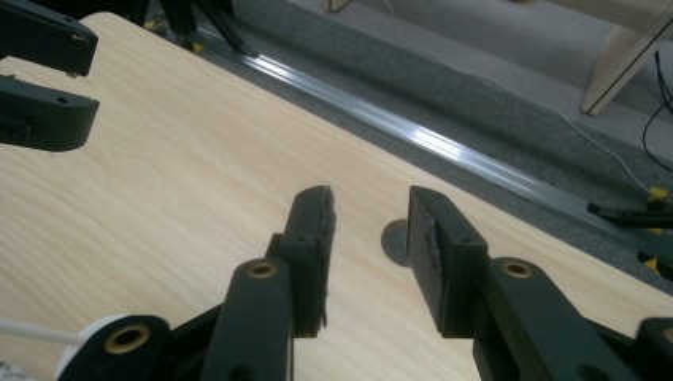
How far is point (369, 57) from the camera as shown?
58.36 inches

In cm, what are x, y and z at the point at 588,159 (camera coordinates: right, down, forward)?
(90.6, -11.5, 122.4)

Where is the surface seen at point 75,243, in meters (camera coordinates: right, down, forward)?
(-0.238, 0.048, 0.313)

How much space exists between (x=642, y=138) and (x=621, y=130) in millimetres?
72

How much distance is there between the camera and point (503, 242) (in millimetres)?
329

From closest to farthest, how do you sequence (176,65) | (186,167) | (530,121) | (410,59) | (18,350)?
1. (18,350)
2. (186,167)
3. (176,65)
4. (530,121)
5. (410,59)

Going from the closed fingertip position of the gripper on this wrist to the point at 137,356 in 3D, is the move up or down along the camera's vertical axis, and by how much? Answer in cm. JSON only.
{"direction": "down", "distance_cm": 1.7}

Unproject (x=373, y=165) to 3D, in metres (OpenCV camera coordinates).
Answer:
(0.042, -0.028, 0.374)

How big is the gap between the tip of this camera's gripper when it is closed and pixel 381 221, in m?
0.23

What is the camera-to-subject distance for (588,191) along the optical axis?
115.3 cm

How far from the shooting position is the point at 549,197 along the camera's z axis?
1.12 m

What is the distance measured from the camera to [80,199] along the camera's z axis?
33.8 cm

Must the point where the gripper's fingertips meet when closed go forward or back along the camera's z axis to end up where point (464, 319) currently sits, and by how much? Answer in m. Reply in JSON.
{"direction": "back", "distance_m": 0.037}

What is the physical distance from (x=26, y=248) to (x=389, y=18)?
169.2 centimetres

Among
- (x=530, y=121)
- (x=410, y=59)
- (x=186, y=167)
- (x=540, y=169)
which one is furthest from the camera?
(x=410, y=59)

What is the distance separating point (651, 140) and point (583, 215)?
1.695 feet

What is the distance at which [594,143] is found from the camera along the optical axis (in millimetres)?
1268

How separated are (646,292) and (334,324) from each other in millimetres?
281

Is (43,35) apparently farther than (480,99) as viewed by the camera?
No

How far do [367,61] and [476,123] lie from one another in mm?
527

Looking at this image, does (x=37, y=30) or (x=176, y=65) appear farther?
(x=176, y=65)

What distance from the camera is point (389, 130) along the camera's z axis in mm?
1259

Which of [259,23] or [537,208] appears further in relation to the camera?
[259,23]

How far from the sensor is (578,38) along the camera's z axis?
1.63m

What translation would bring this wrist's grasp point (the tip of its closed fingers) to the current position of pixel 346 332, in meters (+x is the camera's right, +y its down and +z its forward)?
(0.000, 0.107, 0.169)

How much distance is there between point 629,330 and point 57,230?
514 mm

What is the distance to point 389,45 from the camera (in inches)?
60.55
